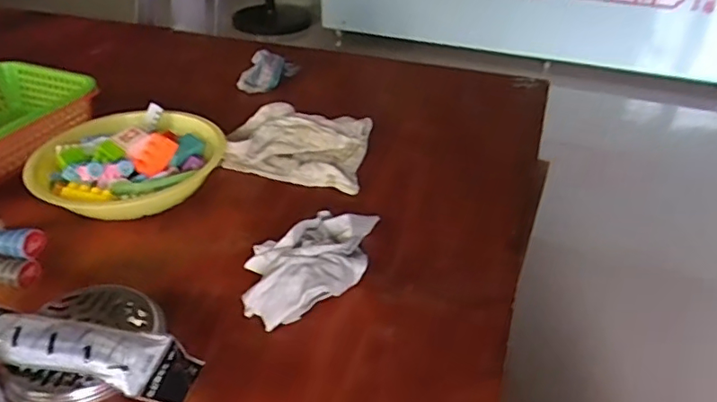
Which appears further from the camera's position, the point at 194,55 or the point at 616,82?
the point at 616,82

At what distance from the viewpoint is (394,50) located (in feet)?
7.634

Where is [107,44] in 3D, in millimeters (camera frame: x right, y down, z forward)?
(-603, -376, 1336)

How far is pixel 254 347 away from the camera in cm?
56.4

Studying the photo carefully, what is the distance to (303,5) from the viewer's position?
277.6 cm

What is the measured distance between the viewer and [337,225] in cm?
67.3

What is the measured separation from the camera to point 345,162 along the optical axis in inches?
33.45

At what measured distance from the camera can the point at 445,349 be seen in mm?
564

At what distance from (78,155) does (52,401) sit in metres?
0.380

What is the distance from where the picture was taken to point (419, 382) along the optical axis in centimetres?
53.8

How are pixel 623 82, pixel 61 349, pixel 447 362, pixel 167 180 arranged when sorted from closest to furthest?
pixel 61 349
pixel 447 362
pixel 167 180
pixel 623 82

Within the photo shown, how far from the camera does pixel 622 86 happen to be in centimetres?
233.5

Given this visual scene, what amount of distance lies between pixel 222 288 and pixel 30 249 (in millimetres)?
200

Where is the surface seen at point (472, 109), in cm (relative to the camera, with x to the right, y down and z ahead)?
(22.7, -18.3, 111.4)

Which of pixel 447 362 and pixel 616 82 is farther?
pixel 616 82

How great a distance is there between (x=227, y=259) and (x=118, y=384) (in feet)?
0.715

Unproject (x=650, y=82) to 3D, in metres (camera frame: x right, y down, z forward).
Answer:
(1.193, -0.487, 2.277)

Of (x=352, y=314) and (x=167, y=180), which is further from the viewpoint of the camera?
(x=167, y=180)

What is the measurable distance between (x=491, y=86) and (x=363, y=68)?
0.865 ft

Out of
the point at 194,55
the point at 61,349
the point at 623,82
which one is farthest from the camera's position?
the point at 623,82

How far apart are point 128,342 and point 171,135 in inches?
13.60

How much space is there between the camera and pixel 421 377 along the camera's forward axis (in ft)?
1.783

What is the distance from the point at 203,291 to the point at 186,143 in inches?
9.89
